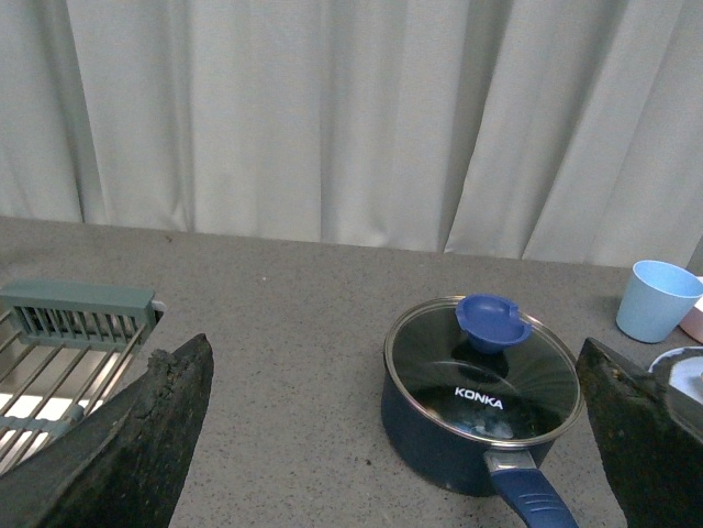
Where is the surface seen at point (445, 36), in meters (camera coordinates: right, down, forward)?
(0.115, -0.285, 0.529)

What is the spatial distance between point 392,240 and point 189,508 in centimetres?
47.0

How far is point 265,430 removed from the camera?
0.411 meters

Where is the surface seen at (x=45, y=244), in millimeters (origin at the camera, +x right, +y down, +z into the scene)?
(-465, -41, 661)

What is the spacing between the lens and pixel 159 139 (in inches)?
25.02

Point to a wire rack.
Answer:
[66,329]

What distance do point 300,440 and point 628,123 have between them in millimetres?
560

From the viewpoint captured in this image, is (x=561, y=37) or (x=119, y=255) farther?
(x=119, y=255)

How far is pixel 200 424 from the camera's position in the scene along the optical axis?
92 mm

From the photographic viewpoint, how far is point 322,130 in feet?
2.014

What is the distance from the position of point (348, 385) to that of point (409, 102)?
36.7cm

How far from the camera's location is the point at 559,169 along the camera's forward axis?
1.995 ft

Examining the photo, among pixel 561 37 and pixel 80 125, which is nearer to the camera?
pixel 561 37

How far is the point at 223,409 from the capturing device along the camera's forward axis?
42.7 centimetres

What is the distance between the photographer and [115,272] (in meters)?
0.614

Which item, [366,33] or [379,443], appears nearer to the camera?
[379,443]

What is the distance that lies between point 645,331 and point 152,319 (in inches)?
24.84

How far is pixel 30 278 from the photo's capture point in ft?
1.960
